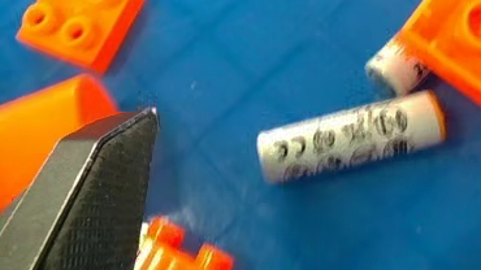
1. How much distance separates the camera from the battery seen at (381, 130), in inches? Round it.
roughly 5 inches
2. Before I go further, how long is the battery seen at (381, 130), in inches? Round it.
roughly 2 inches
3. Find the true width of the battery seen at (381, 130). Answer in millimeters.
roughly 13 millimeters
